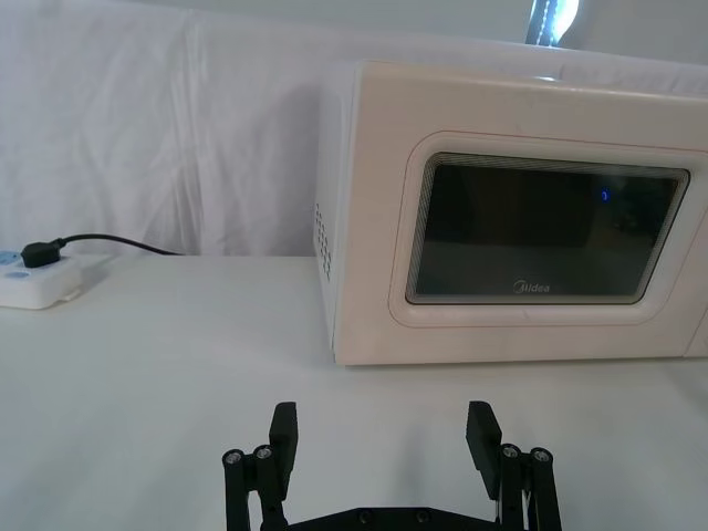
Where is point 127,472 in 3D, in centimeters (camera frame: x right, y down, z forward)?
(-14.5, 13.2, 27.5)

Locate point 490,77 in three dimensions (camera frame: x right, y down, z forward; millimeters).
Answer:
(90, -126, 295)

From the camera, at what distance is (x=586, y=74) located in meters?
0.655

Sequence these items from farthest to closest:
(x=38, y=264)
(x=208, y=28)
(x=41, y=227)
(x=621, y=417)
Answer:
(x=41, y=227), (x=208, y=28), (x=38, y=264), (x=621, y=417)

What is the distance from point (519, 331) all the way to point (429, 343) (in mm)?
84

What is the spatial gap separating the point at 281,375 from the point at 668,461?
0.995 ft

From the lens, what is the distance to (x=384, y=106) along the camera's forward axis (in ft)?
0.943

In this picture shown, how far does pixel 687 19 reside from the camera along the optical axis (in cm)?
88.3

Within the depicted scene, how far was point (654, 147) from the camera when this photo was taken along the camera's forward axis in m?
0.334

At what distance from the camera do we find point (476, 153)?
0.313m

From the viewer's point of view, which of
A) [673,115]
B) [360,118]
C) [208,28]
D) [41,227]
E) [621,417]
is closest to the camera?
[360,118]

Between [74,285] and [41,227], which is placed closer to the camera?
[74,285]

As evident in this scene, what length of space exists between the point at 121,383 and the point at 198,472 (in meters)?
0.120

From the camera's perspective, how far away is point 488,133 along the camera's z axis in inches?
12.11

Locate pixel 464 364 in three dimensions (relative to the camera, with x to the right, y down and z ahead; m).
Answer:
(0.099, 0.093, 0.410)

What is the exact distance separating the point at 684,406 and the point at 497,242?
223mm

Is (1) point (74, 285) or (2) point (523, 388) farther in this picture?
(1) point (74, 285)

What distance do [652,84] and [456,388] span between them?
0.621m

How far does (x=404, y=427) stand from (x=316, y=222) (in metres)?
0.323

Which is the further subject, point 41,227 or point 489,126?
point 41,227

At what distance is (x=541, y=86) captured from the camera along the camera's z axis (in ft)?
0.984

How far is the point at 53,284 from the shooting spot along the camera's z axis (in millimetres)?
441

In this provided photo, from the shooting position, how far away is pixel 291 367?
0.388 meters
